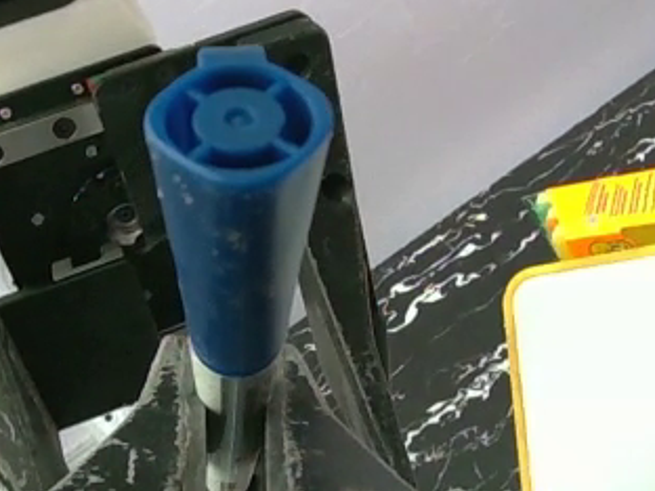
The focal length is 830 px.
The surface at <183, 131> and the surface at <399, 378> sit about 663mm from each other.
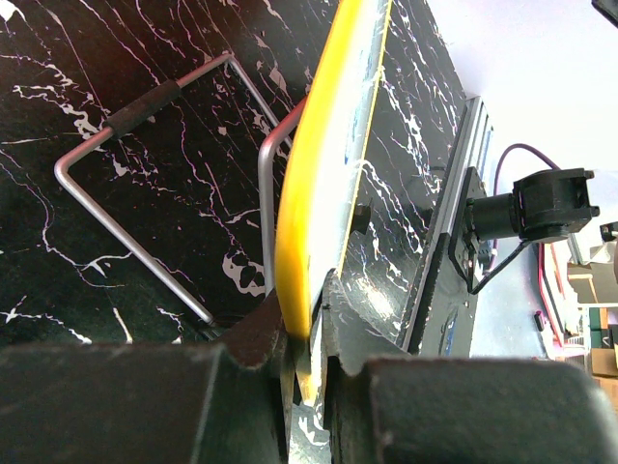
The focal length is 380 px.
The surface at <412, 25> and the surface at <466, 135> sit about 200mm from each other.
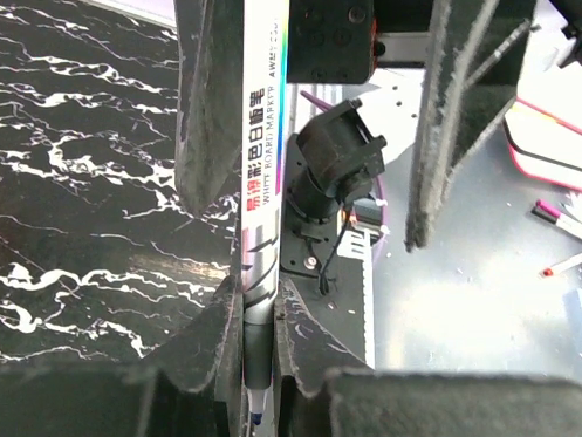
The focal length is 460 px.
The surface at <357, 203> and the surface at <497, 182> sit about 271mm from each other.
